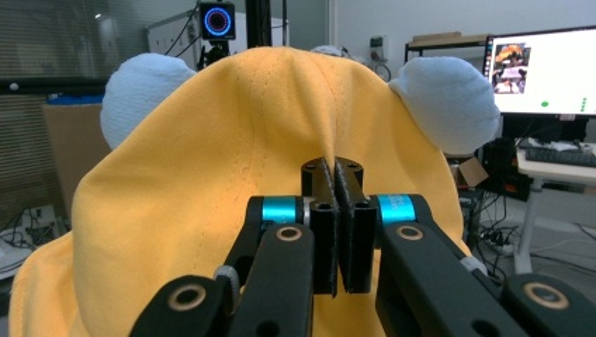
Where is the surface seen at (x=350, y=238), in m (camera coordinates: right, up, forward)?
(0.015, -0.019, 0.085)

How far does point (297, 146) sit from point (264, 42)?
1.293 m

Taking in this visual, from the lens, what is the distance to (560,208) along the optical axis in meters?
1.461

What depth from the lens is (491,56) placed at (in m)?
1.415

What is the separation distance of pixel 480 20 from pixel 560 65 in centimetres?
170.1

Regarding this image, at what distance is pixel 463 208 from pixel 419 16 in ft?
7.371

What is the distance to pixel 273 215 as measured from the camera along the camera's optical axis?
3.44 inches

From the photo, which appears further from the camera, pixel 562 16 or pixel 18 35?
pixel 562 16

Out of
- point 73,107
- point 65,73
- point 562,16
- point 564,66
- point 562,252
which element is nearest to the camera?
point 564,66

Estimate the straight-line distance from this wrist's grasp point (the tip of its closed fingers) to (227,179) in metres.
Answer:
0.063

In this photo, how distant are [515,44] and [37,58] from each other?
2587 mm

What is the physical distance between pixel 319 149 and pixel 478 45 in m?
3.093

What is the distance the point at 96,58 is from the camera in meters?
1.985

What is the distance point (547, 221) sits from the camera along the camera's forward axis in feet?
6.822

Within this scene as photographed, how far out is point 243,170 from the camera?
156 mm

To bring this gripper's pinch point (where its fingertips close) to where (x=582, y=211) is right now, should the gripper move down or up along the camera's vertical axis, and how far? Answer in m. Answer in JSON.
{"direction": "down", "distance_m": 0.187}

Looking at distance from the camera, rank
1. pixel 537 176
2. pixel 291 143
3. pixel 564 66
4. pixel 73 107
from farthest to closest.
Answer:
pixel 73 107 → pixel 564 66 → pixel 537 176 → pixel 291 143

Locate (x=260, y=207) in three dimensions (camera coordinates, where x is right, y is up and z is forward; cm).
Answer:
(-1.1, -1.1, 9.0)

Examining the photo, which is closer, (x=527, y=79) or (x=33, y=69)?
(x=527, y=79)

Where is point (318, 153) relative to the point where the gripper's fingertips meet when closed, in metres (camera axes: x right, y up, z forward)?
(0.001, 0.016, 0.033)

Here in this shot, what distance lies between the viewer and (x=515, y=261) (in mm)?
1517

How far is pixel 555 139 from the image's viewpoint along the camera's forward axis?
1433 millimetres

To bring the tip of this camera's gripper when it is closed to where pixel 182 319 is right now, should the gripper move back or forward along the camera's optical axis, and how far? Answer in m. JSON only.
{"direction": "back", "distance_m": 0.063}

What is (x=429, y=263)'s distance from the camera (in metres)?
0.061

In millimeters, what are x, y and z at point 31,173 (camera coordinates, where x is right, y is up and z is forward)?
(-1611, -24, 1837)

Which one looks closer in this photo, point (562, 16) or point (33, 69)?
point (33, 69)

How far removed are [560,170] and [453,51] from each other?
84.39 inches
